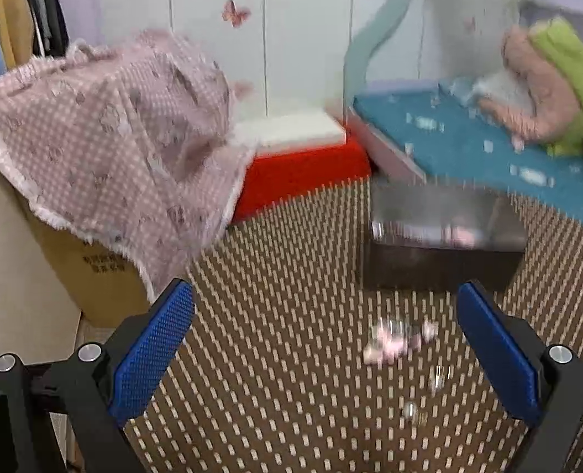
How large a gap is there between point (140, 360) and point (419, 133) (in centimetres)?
130.7

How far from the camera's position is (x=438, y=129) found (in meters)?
1.217

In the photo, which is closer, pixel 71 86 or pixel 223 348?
pixel 223 348

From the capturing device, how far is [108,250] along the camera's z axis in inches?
34.74

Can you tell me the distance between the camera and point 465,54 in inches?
57.71

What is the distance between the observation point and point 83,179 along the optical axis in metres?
0.704

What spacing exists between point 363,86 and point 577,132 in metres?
1.016

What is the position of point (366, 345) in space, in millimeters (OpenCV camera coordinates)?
(59, 92, 266)

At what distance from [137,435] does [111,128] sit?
65.1cm

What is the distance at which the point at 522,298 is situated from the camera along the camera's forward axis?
0.905 feet

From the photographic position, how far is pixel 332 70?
142.6cm

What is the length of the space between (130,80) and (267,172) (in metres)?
0.697

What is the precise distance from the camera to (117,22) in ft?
3.465

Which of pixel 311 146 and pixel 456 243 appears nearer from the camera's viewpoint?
pixel 456 243

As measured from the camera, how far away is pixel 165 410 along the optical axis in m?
0.227

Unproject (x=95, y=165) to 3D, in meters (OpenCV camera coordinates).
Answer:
(-0.467, -0.149, 0.692)

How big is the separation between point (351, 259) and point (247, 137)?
110.3 centimetres

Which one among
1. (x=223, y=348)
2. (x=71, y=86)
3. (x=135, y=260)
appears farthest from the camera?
(x=135, y=260)

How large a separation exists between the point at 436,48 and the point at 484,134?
1.996 feet

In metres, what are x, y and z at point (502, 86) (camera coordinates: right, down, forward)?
(0.932, -0.646, 1.185)

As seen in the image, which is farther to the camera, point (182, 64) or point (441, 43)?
point (441, 43)

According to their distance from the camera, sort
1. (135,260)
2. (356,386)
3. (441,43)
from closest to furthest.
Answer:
(356,386) → (135,260) → (441,43)

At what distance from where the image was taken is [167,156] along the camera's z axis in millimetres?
887
